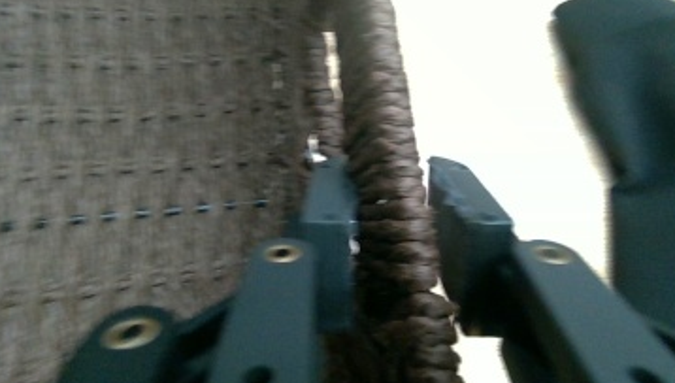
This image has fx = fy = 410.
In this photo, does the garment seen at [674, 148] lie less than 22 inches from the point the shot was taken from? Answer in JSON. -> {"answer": true}
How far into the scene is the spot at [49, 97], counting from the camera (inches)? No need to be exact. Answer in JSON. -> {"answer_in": 7}
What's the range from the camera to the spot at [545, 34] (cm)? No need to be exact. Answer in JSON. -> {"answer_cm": 25}
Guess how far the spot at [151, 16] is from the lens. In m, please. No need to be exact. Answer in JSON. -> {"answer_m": 0.21}
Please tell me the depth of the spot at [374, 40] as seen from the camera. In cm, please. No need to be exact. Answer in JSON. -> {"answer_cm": 10}
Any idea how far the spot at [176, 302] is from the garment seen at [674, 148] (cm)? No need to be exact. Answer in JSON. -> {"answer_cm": 29}
